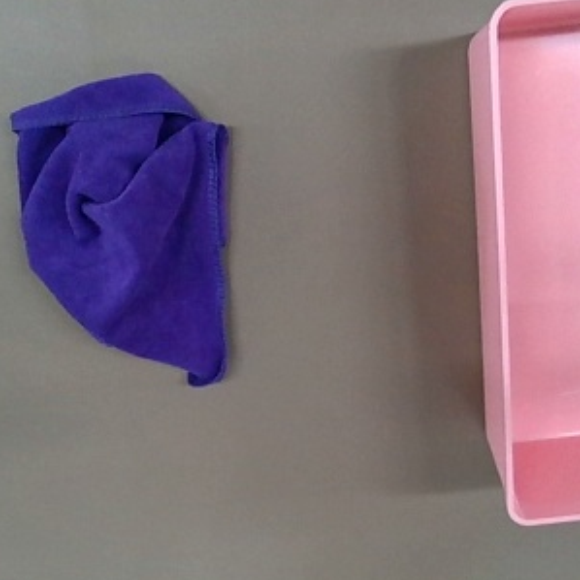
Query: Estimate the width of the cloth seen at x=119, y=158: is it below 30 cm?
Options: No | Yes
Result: Yes
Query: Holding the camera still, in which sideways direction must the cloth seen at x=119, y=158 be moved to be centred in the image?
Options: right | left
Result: right
